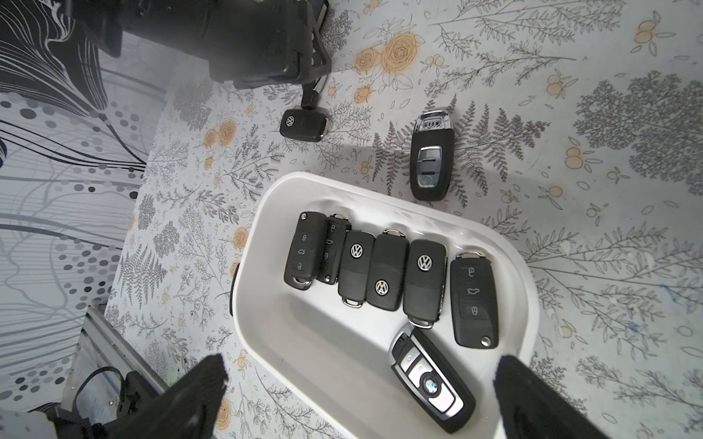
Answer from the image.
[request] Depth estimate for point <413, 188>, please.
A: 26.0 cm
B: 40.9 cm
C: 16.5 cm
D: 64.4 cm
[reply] A
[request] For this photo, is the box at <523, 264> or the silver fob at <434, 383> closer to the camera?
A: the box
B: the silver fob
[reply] A
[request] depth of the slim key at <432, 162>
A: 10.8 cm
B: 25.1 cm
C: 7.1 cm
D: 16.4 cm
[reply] B
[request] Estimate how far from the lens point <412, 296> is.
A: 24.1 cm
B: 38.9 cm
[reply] A
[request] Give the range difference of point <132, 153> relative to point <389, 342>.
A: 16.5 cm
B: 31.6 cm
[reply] B
